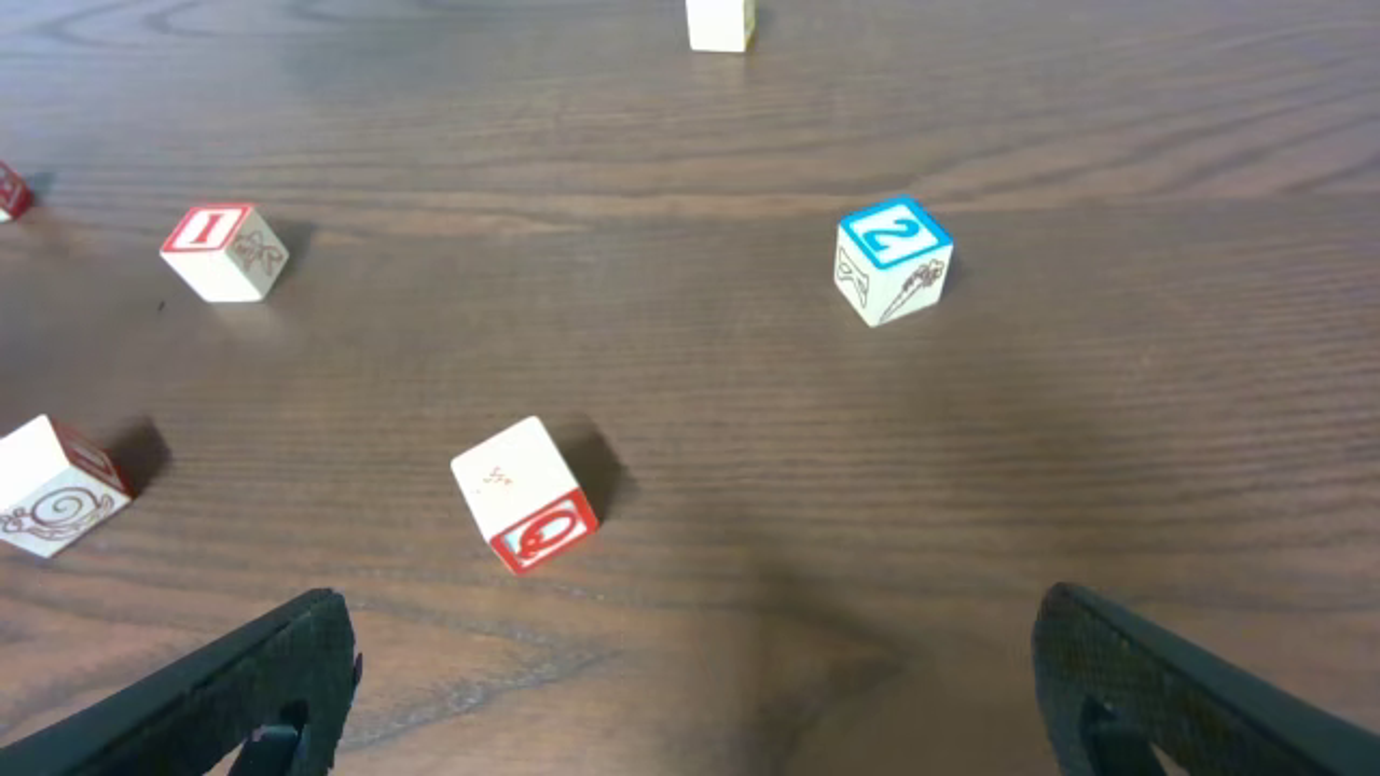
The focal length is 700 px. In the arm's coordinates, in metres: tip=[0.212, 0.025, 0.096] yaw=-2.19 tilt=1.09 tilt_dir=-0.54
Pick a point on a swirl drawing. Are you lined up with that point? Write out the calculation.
Swirl drawing: pixel (54, 505)
Where the gripper would land if it went straight down: (738, 772)
Gap right in the image: about -0.220 m
Gap up in the image: about 0.075 m
Image right, in the arm's axes = (cos(yaw), sin(yaw)) = (cos(-2.19), sin(-2.19)) = (-0.580, -0.814)
Image up, in the arm's axes = (-sin(yaw), cos(yaw)) = (0.814, -0.580)
Move = gap right * image right + gap up * image up = -0.220 * (-0.580, -0.814) + 0.075 * (0.814, -0.580) = (0.189, 0.136) m
New position = tip + move = (0.212, 0.025) + (0.189, 0.136) = (0.401, 0.161) m
Length of the move = sqrt(0.189^2 + 0.136^2) = 0.233 m
Lined up (within 0.02 m)? 0.233 >= 0.02, so no
